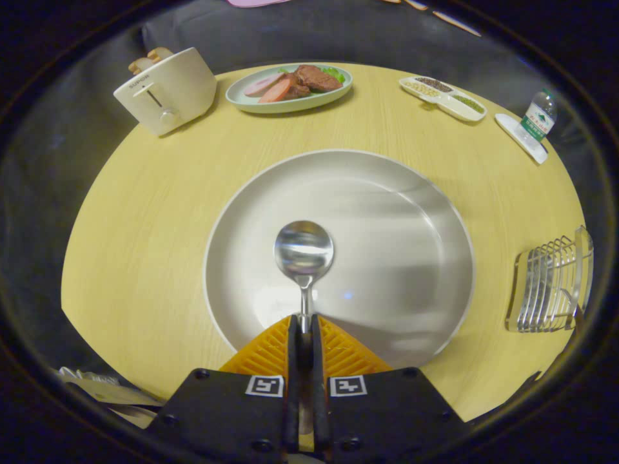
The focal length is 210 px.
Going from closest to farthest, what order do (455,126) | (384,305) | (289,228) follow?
(384,305)
(289,228)
(455,126)

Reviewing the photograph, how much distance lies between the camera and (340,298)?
151 millimetres

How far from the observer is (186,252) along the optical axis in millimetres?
193

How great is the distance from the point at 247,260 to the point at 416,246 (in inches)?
5.50

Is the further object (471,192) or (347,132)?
(347,132)

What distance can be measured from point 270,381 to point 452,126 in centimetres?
37.6

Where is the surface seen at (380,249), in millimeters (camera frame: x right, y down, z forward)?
(57, 16, 161)

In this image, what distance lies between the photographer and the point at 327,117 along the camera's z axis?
0.243 m

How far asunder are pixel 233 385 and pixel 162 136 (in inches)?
17.48

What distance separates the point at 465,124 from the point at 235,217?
0.367 m

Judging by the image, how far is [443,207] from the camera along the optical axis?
0.150 m

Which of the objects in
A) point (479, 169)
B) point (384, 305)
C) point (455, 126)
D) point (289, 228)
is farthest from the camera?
point (455, 126)

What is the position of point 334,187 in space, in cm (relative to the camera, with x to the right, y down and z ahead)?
(2.2, -4.6, 18.4)

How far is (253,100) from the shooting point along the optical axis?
10.88 inches

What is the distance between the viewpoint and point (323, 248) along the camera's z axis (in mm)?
161

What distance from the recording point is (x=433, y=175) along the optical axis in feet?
0.642

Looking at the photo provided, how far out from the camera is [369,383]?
5.8 centimetres

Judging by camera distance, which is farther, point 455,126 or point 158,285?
point 455,126

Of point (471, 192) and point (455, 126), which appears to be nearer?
point (471, 192)

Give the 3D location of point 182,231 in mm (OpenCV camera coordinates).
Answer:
(-139, -2, 204)

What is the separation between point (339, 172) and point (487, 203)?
17.7cm

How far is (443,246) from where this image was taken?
0.149 m

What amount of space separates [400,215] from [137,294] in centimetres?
30.5
